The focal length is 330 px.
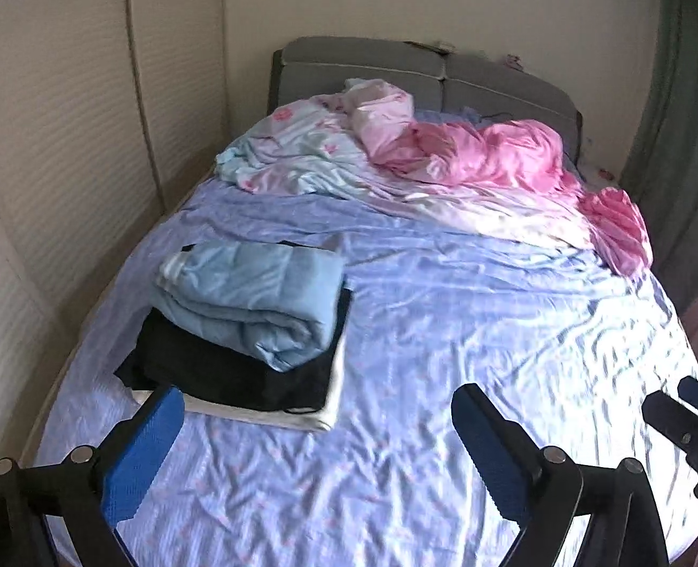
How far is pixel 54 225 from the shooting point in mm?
779

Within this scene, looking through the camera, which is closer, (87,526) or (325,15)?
(87,526)

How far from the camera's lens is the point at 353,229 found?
29.42 inches

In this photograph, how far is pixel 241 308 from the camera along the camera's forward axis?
37.7 centimetres

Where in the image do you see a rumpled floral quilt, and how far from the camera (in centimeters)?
(300, 155), 96.4 centimeters

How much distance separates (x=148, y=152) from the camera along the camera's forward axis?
1258 millimetres

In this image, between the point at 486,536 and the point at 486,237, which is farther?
the point at 486,237

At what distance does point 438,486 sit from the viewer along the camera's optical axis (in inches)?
15.77

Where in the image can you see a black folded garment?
[215,363]

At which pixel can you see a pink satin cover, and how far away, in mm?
(493, 155), 841 mm

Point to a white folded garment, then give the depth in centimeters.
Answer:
(322, 411), 44.0 centimeters

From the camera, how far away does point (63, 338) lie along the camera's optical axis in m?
0.87

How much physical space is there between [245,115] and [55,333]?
1.82 m

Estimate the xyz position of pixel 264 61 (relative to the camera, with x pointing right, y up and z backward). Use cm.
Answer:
(-50.3, 143.8, -171.1)

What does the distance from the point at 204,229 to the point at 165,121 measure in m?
1.07

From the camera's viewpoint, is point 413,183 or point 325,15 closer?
point 413,183

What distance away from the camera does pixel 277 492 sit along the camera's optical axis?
0.38 meters

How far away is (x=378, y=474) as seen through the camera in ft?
1.34

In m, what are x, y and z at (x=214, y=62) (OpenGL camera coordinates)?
(-0.801, 1.412, -1.595)

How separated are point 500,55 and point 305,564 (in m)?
2.36

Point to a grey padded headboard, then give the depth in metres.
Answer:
(375, 59), 1.481 metres

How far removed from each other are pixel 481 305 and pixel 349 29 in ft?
5.97
